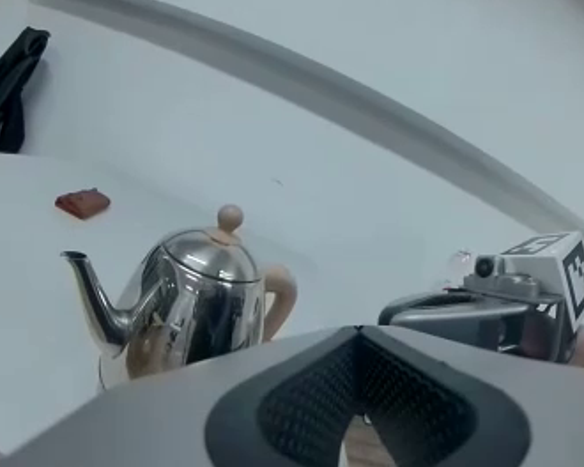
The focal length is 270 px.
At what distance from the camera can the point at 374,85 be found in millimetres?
921

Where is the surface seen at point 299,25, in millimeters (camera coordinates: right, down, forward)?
(-11, -845, 917)

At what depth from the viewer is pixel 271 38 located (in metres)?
0.938

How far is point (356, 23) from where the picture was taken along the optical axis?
88.7cm

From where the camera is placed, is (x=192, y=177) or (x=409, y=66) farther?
(x=192, y=177)

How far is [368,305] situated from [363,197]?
51.3cm

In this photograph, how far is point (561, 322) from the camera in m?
0.132

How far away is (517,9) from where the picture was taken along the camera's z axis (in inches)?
29.31

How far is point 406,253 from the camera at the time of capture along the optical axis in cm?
115.7

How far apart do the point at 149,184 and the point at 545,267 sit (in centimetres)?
136.0

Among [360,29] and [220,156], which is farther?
[220,156]

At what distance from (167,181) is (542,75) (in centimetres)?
191.5

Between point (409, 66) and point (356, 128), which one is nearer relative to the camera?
point (409, 66)

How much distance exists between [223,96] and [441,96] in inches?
38.15

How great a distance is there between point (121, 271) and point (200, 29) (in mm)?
1203

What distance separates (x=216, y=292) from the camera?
8.61 inches

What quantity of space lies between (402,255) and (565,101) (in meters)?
1.207

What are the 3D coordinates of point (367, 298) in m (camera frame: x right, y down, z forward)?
(0.341, 0.310, 1.210)

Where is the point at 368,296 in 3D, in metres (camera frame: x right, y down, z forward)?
(0.349, 0.302, 1.209)

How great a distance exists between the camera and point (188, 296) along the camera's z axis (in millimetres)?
213

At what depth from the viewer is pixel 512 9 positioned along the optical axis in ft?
2.462
